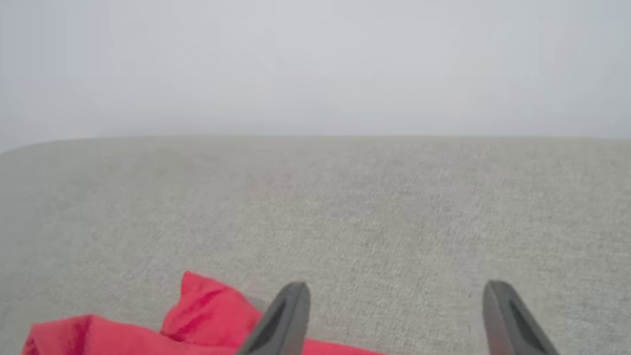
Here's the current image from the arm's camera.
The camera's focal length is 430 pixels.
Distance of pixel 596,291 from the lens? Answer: I'd estimate 21 cm.
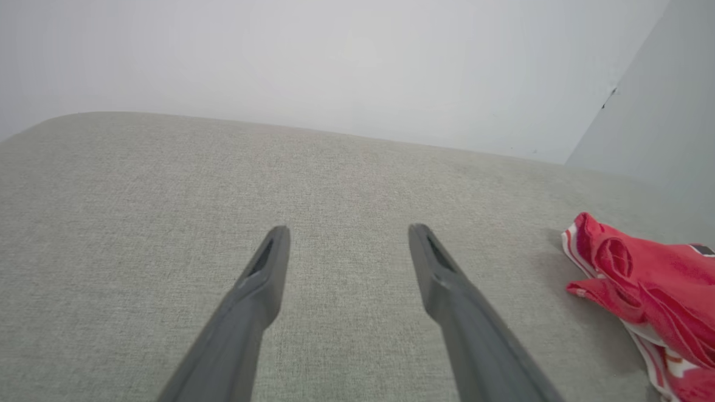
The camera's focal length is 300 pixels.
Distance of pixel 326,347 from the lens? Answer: I'd estimate 19 cm.
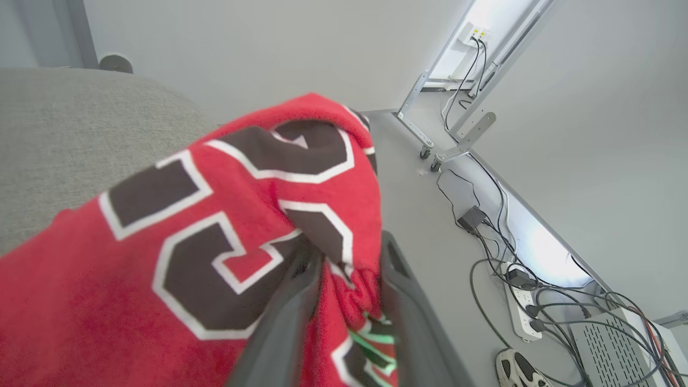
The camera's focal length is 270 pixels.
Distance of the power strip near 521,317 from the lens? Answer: I'd estimate 55 cm.
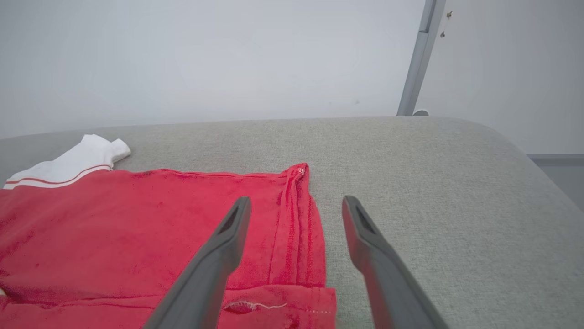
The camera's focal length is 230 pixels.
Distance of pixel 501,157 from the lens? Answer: I'd estimate 30 cm.
